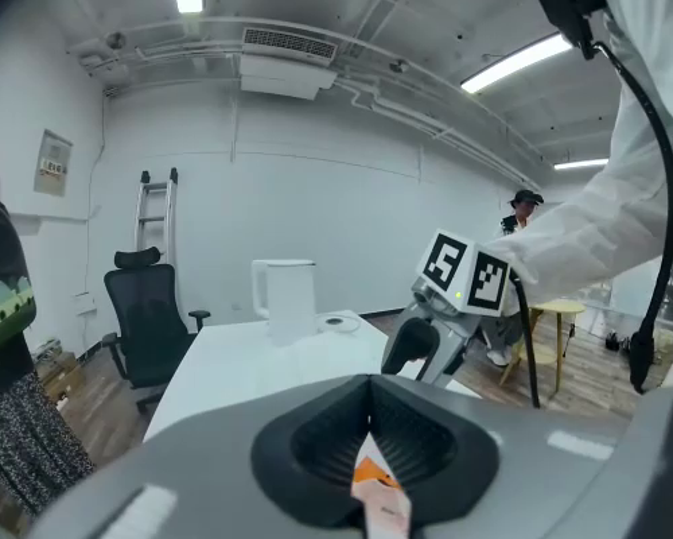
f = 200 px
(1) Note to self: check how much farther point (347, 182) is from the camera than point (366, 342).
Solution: 1.84 m
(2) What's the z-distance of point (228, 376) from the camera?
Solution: 0.42 m
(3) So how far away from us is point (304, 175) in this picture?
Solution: 2.21 m
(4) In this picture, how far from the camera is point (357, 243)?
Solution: 2.48 m
